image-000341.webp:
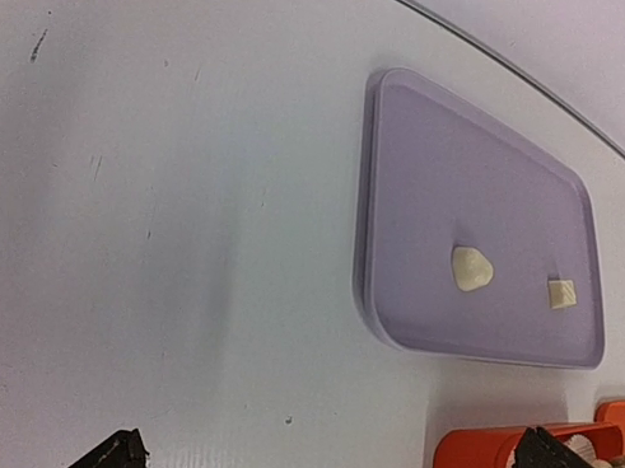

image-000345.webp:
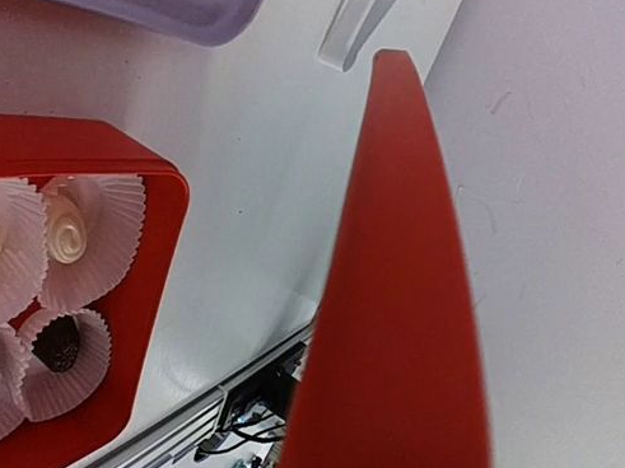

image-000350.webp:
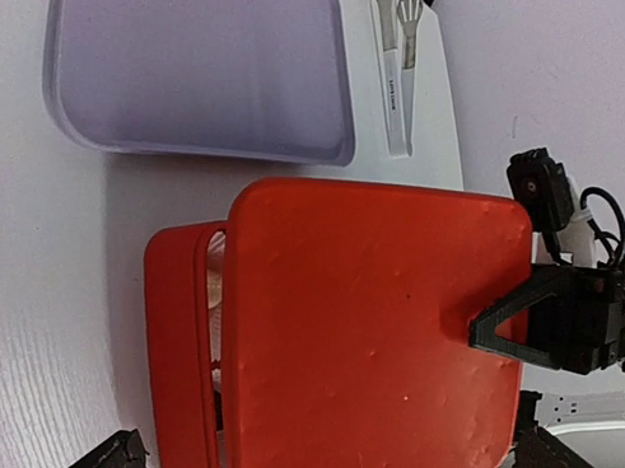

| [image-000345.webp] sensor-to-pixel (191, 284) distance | 34.8 cm |
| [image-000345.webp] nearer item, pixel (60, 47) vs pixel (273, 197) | pixel (60, 47) |
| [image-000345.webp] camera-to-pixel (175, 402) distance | 42.9 cm |
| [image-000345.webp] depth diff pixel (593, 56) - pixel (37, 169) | 38.1 cm |
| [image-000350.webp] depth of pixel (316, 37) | 41.7 cm |
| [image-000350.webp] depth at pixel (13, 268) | 18.7 cm |
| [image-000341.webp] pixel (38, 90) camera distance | 20.2 cm |
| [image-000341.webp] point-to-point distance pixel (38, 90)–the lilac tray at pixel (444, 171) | 29.0 cm |
